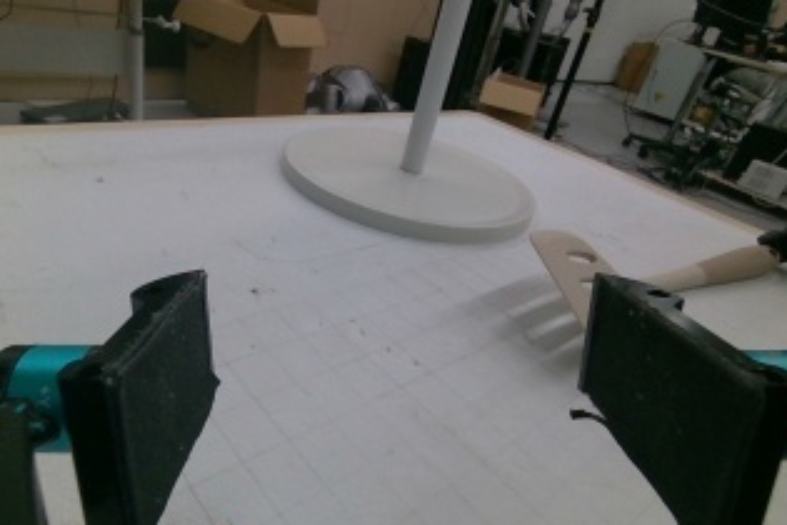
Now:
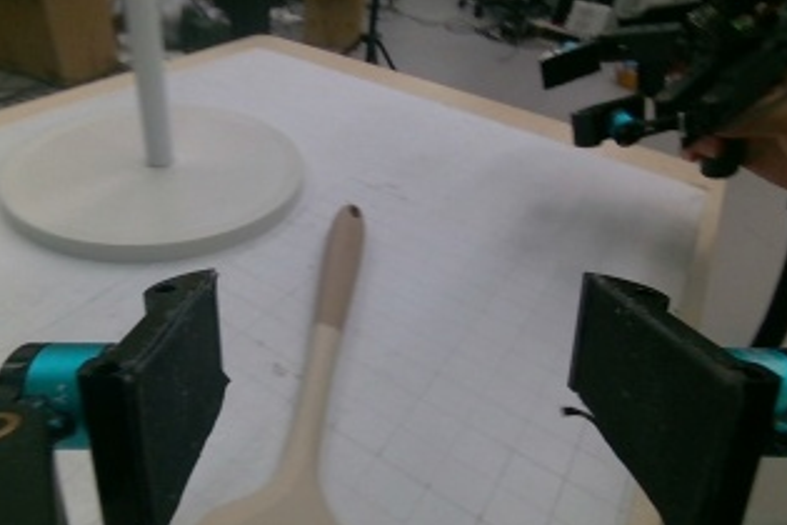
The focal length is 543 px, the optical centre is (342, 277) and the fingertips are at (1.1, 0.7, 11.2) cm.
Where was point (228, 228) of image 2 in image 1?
[476, 226]
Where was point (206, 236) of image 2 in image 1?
[458, 226]
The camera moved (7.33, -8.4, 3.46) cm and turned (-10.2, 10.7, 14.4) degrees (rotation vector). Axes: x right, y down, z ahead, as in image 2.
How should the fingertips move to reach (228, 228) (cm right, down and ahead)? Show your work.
In image 1: (476, 226)
Lens distortion: small
Corrected for the turn = (476, 226) rotated by (10.2, -10.7, -14.4) degrees = (347, 109)
Disparity in x = 347 - 228 = 119 px
Pixels from centre = 347 - 342 = 5 px
Depth = (focal length * move right - pixels from centre * move ahead) / disparity = (543 * 7.33 - 5 * 3.46) / 119 = (3980.19 - 17.3) / 119 = 3962.89 / 119 = 33.3 cm
Right of the camera = (x - centre x) * depth / focal length = (228 - 342) * 33.3 / 543 = -7.0 cm
Down from the camera = (y - centre y) * depth / focal length = (228 - 277) * 33.3 / 543 = -3.0 cm
Offset = (right, down, depth) - fingertips = (-7.0, -3.0, 33.3) - (1.1, 0.7, 11.2) = (-8.1, -3.7, 22.1) cm
Is that point where the fingertips would close? no
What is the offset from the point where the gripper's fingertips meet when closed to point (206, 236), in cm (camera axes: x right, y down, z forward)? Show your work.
In image 1: (458, 226)
Lens distortion: small
Corrected for the turn = (458, 226) rotated by (10.2, -10.7, -14.4) degrees = (329, 113)
Disparity in x = 329 - 206 = 123 px
Pixels from centre = 329 - 342 = -13 px
Depth = (focal length * move right - pixels from centre * move ahead) / disparity = (543 * 7.33 - (-13) * 3.46) / 123 = (3980.19 - (-44.98)) / 123 = 4025.17 / 123 = 32.7 cm
Right of the camera = (x - centre x) * depth / focal length = (206 - 342) * 32.7 / 543 = -8.2 cm
Down from the camera = (y - centre y) * depth / focal length = (236 - 277) * 32.7 / 543 = -2.5 cm
Offset = (right, down, depth) - fingertips = (-8.2, -2.5, 32.7) - (1.1, 0.7, 11.2) = (-9.3, -3.2, 21.5) cm
Is that point where the fingertips would close? no
